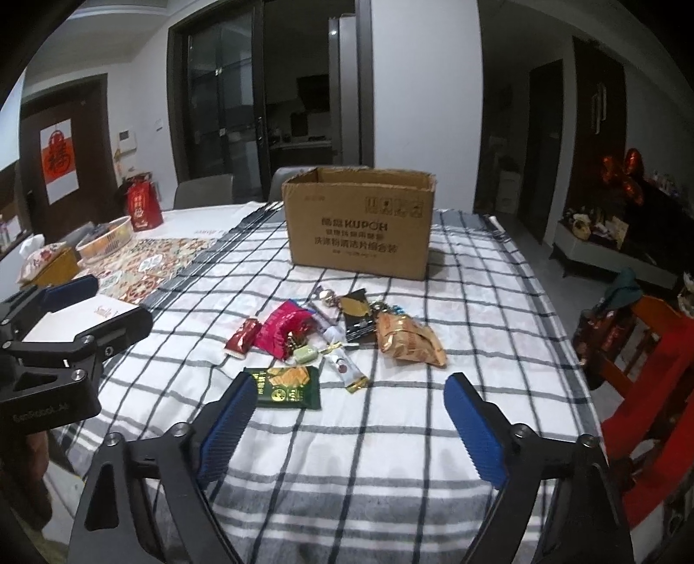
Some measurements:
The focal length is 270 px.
Find the distance between the point at (168, 174) and the camera. Answer in inches.
65.3 inches
Find the distance between the point at (369, 473) and the camera. Answer in inches.
7.5 inches
Find the distance between the point at (244, 185) and the camera. Answer in inches.
69.2 inches
Find the distance between the point at (357, 68) and the camera. Answer in inches.
44.1 inches
Find the distance between the point at (320, 412) and the camera. Answer in inches.
9.5 inches
Find the distance between the point at (357, 330) and the camera. Answer in inches.
12.2 inches
Camera distance of the point at (561, 218) (inches)?
72.5 inches
